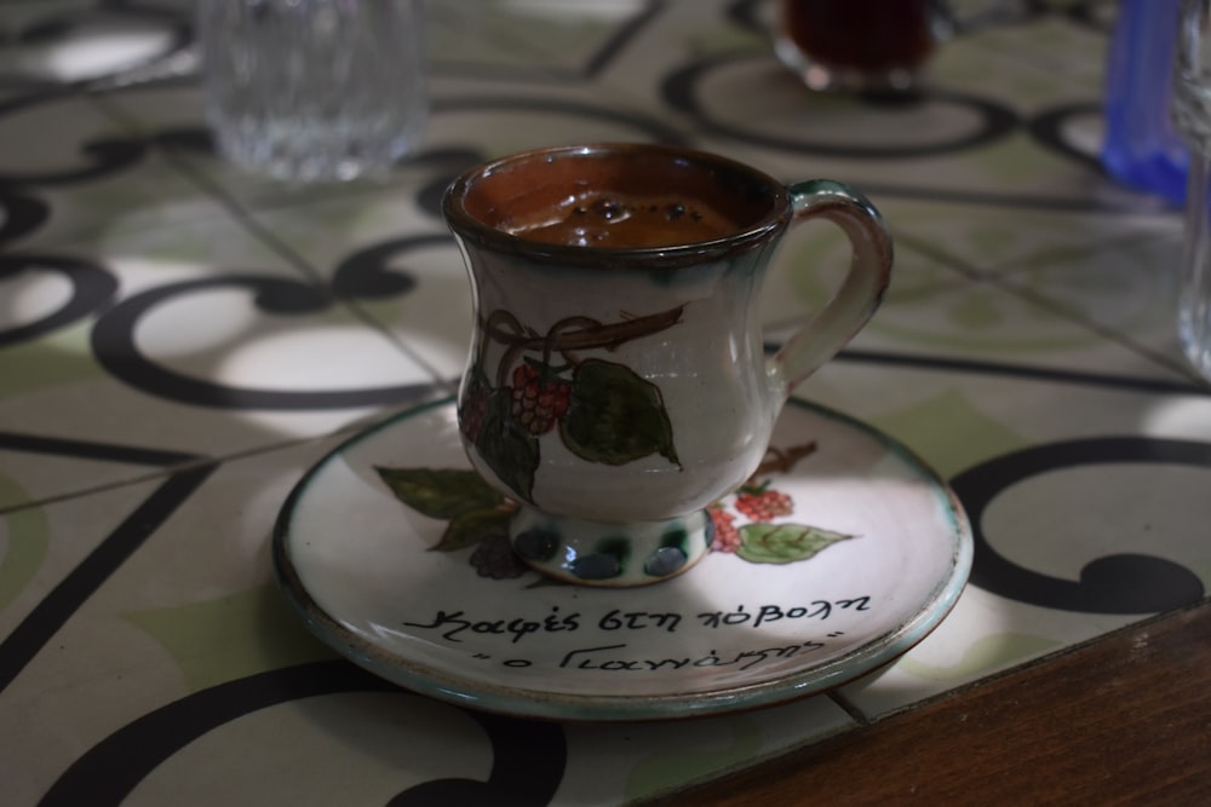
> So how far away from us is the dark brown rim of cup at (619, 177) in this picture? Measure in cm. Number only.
43.0
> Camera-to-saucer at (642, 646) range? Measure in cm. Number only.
40.1
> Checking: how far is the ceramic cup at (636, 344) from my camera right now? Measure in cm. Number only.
40.0
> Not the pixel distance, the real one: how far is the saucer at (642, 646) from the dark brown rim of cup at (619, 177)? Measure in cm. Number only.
9.4
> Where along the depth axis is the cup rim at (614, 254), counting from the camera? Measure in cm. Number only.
38.8
